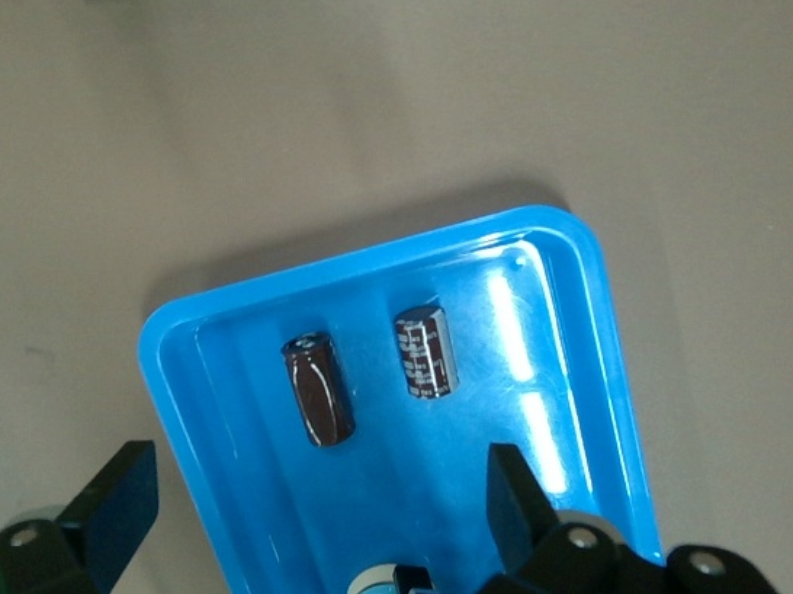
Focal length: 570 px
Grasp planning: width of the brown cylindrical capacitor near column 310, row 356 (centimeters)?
2.8
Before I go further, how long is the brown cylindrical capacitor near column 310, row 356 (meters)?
0.065
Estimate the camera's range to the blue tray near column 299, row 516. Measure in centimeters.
37.3
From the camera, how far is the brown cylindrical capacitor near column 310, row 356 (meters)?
0.319
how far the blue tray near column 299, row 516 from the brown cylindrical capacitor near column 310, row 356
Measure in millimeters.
129
